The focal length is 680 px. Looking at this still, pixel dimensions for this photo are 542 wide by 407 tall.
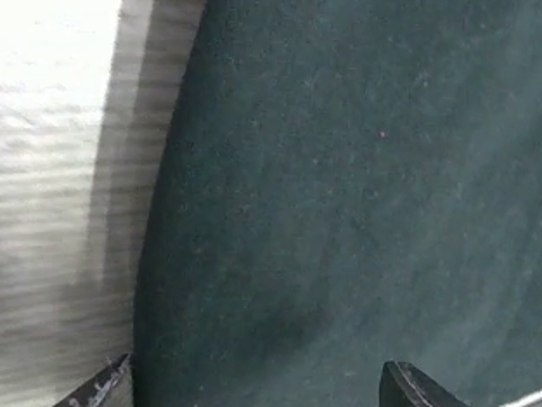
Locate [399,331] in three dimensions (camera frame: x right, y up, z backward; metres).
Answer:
(0.036, -0.036, -0.187)

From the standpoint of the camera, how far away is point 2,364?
0.416ft

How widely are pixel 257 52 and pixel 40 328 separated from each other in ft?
0.218

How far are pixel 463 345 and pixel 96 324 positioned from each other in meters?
0.122

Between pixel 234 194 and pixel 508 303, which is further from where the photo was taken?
pixel 508 303

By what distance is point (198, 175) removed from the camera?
0.433 ft

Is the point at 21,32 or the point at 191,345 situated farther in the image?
the point at 191,345

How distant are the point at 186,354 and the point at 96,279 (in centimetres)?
2.5

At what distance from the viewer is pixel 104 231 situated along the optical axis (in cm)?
13.1

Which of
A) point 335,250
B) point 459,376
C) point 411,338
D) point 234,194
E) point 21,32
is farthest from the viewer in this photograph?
point 459,376

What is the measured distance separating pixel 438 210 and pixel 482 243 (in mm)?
25

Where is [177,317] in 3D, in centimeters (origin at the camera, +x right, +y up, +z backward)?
(-1.9, -2.4, -13.9)

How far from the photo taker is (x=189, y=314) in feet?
0.460

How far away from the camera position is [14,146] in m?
0.116

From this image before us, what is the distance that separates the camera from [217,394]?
0.151 meters

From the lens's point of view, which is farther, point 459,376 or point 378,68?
point 459,376

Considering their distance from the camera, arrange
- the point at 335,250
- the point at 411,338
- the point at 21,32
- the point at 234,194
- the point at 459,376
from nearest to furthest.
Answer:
the point at 21,32, the point at 234,194, the point at 335,250, the point at 411,338, the point at 459,376

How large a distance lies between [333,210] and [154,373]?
54 millimetres

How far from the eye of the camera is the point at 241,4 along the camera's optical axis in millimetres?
126

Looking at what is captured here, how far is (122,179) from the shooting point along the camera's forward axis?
12.9cm

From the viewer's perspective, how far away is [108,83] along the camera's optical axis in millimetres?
122

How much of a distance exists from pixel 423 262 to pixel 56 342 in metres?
0.098

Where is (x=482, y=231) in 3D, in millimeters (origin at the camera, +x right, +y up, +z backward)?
(60, -8, -192)
